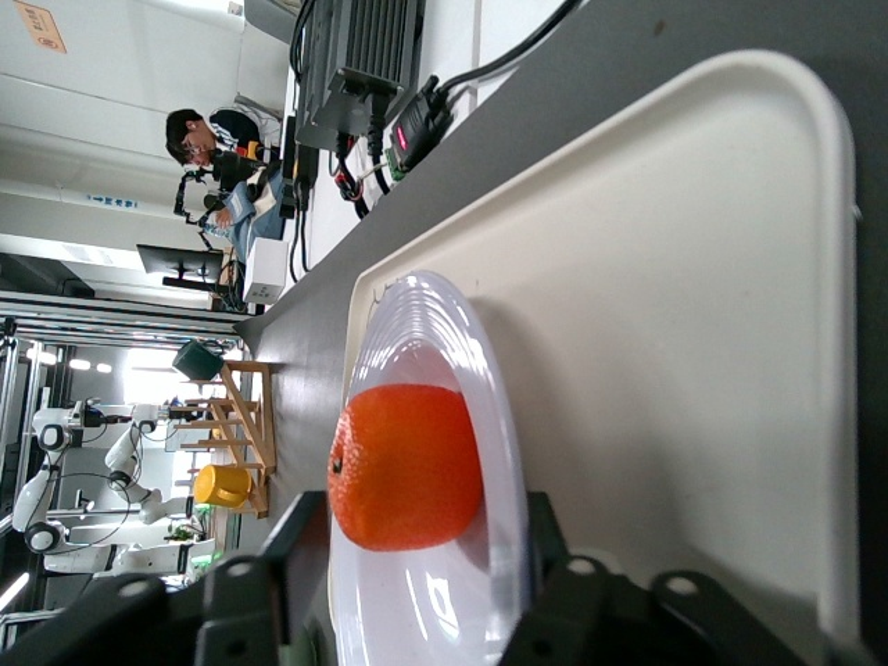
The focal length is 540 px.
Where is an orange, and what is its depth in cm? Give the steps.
Pixel: (405, 486)
Opposite edges: (405, 385), (405, 548)
Span in the image = 548 - 385 = 163 px
Actual span ≈ 6.4 cm
Depth = focal length * actual span / span in the image = 540 * 6.4 / 163 = 21.2 cm
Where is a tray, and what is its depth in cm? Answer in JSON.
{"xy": [655, 278], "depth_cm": 15.5}
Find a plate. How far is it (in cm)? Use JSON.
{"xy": [441, 604], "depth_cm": 24.5}
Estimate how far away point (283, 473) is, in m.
0.777
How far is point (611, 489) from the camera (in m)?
0.164
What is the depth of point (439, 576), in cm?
25.1
